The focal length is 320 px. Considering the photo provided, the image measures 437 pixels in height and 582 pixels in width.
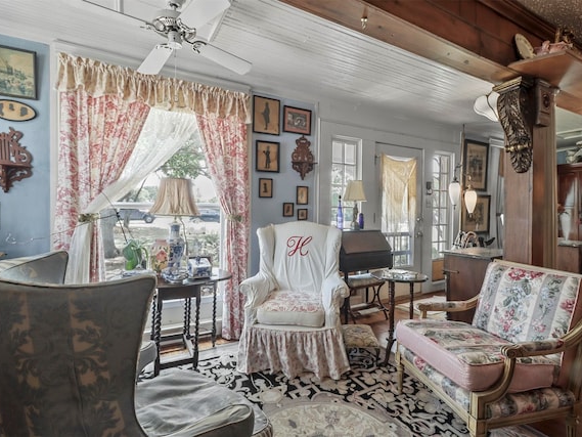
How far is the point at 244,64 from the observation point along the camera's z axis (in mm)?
2132

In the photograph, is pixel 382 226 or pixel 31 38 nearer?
pixel 31 38

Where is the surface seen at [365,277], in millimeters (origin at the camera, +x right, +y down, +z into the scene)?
(855, 675, 3626)

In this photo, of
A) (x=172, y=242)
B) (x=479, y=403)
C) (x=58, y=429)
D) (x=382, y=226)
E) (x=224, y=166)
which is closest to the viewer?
(x=58, y=429)

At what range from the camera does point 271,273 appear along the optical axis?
299 centimetres

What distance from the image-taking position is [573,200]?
4.92 m

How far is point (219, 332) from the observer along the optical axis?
131 inches

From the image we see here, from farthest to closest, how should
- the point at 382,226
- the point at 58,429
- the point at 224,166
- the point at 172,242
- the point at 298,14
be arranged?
the point at 382,226, the point at 224,166, the point at 172,242, the point at 298,14, the point at 58,429

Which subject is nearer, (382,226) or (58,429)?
(58,429)

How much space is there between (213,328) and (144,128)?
6.38 ft

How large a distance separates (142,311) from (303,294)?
205 cm

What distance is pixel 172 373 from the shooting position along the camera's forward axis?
1464 millimetres

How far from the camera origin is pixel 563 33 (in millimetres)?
2122

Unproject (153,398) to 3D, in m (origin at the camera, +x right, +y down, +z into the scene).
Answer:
(-0.53, 0.70, 1.28)

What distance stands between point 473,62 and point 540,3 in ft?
1.93

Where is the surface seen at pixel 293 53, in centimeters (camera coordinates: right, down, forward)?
(2, -141, 276)

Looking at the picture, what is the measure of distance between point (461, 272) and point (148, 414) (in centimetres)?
269

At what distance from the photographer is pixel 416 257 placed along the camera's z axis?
186 inches

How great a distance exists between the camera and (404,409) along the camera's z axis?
6.60 ft

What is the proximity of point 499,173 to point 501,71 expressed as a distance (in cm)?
408

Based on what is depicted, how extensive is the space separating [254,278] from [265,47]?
1.92 metres

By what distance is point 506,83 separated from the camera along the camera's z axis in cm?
222
